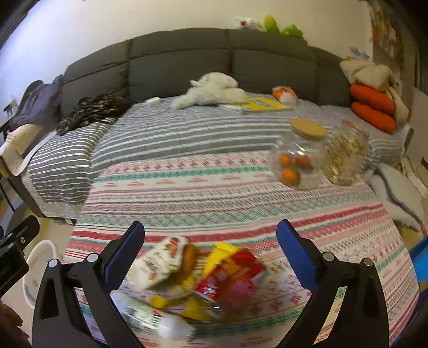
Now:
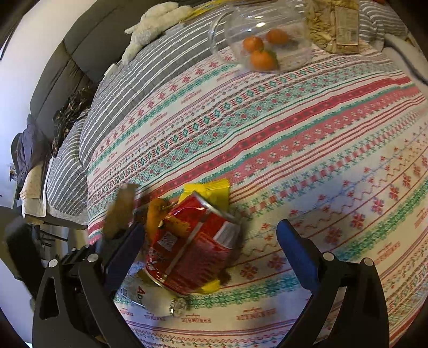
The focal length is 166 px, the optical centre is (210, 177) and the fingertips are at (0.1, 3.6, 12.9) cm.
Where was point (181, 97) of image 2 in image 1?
[223, 174]
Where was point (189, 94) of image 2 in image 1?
[230, 175]
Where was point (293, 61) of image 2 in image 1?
[307, 183]
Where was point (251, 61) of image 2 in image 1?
[282, 174]
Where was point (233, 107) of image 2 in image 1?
[262, 202]
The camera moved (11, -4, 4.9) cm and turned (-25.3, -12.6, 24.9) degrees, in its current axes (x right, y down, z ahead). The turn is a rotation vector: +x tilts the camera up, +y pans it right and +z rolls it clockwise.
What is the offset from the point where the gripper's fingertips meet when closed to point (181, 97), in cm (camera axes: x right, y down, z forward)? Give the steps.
In image 1: (223, 174)
Lens distortion: small
Corrected for the turn = (223, 174) rotated by (25.3, 12.6, -24.9) degrees = (244, 80)
Shift in x = 244 - 181 = 63 px
Pixels from centre = 244 - 210 = 34 px
Depth = (focal length · move right - pixels from centre · move ahead) / shift = (166 · 11 - 34 · 4.9) / 63 = (1826 - 166.6) / 63 = 1659.4 / 63 = 26.3 cm
Right of the camera ≈ -5.1 cm
Down from the camera ≈ -14.1 cm
Offset = (right, down, depth) - fingertips = (-5.1, -14.1, 26.3) - (0.1, 3.6, 12.9) = (-5.2, -17.7, 13.4) cm
Between the fingers? no
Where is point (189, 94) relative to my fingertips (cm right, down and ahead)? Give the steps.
In image 1: (230, 175)
Lens distortion: small
Corrected for the turn = (230, 175) rotated by (25.3, 12.6, -24.9) degrees = (252, 77)
Shift in x = 252 - 189 = 63 px
Pixels from centre = 252 - 210 = 42 px
Depth = (focal length · move right - pixels from centre · move ahead) / shift = (166 · 11 - 42 · 4.9) / 63 = (1826 - 205.8) / 63 = 1620.2 / 63 = 25.7 cm
Right of the camera ≈ -3.6 cm
Down from the camera ≈ -14.3 cm
Offset = (right, down, depth) - fingertips = (-3.6, -14.3, 25.7) - (0.1, 3.6, 12.9) = (-3.7, -17.9, 12.8) cm
Between the fingers? no
